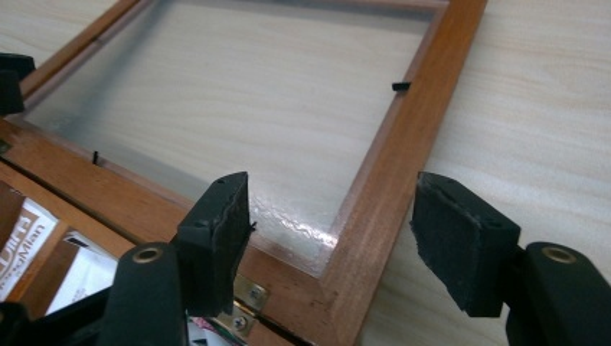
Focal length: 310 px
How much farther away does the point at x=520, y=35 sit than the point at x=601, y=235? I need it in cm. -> About 4.2 centimeters
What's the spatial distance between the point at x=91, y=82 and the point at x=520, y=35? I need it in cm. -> About 30.3 centimeters
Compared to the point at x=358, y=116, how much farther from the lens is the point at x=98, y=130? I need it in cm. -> About 5.4 centimeters
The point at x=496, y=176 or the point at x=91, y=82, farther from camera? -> The point at x=91, y=82
